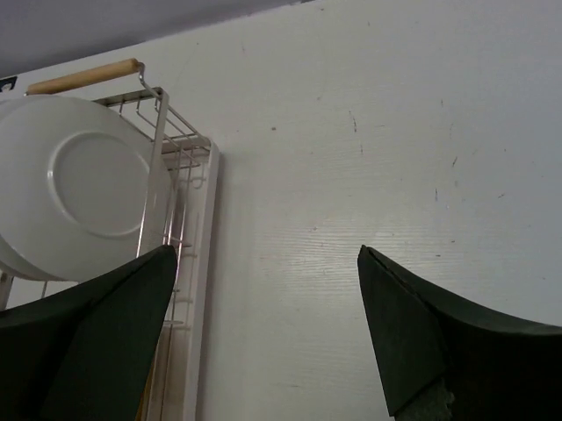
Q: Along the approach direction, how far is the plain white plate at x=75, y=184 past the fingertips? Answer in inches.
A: roughly 5.7 inches
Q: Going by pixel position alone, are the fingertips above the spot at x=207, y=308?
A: yes
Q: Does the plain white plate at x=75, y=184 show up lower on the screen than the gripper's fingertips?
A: no
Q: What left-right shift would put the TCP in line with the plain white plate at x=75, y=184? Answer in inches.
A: 7.5 inches left
